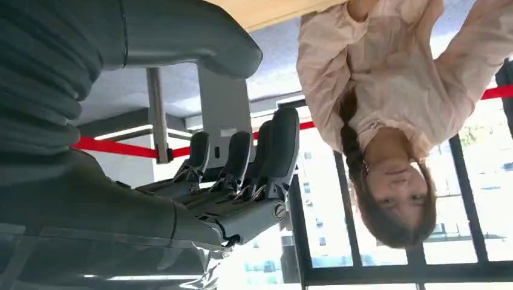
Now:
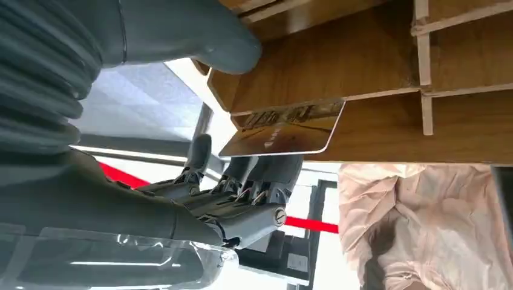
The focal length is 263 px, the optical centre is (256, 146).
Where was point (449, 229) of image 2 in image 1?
[396, 76]
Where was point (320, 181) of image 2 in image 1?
[280, 106]
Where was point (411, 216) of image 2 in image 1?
[366, 79]
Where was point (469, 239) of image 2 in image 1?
[411, 78]
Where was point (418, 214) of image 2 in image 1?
[371, 75]
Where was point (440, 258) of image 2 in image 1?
[394, 100]
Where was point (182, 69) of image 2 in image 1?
out of view
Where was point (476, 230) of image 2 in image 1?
[414, 69]
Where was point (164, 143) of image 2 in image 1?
[116, 119]
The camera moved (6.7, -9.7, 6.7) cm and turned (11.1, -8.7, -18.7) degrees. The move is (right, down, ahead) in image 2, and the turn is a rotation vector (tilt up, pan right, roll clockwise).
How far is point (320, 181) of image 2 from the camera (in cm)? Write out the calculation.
Same point in image 1: (280, 106)
Lens distortion: small
Without the rotation = (280, 106) rotated by (-11.1, 8.7, 18.7) degrees = (324, 173)
Shift in y = 173 - 181 = -8 px, too small to triangulate
Estimated depth ≈ 323.2 cm
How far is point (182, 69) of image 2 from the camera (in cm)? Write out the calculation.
Same point in image 1: out of view, so can't triangulate
Estimated depth ≈ 35.0 cm
